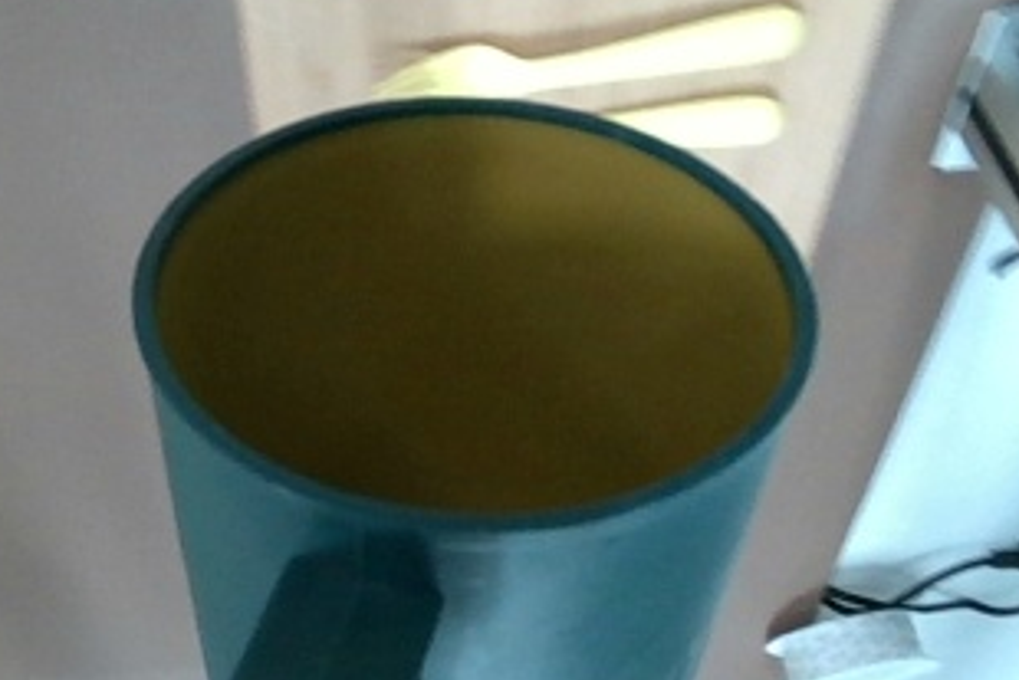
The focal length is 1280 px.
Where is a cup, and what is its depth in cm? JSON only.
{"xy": [478, 353], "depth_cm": 19.0}
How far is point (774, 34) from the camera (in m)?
0.464
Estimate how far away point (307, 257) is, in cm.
17.9
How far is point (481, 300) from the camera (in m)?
0.187
